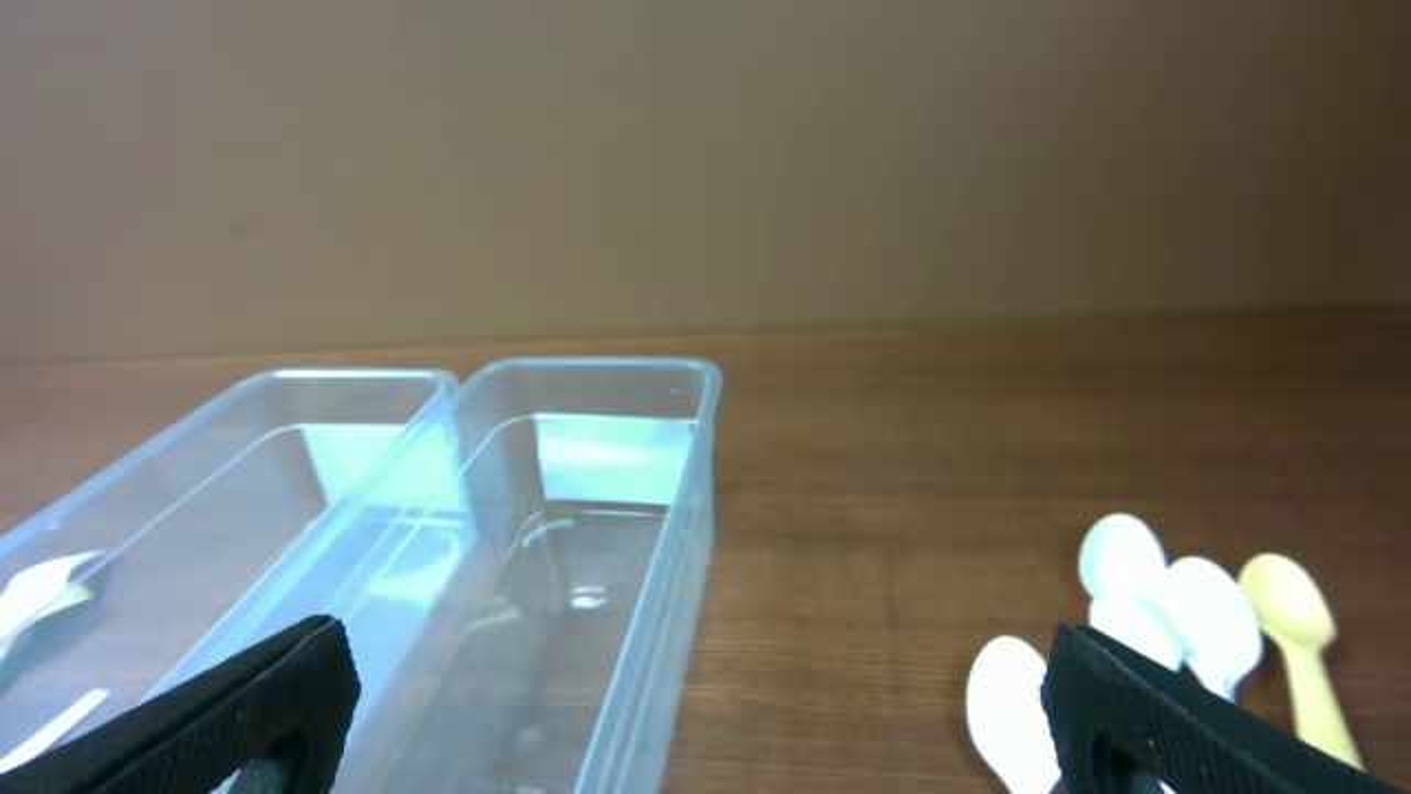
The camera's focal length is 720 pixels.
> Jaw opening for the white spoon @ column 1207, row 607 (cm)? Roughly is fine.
About 3 centimetres
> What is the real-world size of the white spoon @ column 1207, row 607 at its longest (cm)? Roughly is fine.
About 5 centimetres
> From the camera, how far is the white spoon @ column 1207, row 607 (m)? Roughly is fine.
About 0.31 metres
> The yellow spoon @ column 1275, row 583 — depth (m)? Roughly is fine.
About 0.32 metres
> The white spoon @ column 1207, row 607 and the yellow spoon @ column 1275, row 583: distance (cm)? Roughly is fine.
About 4 centimetres
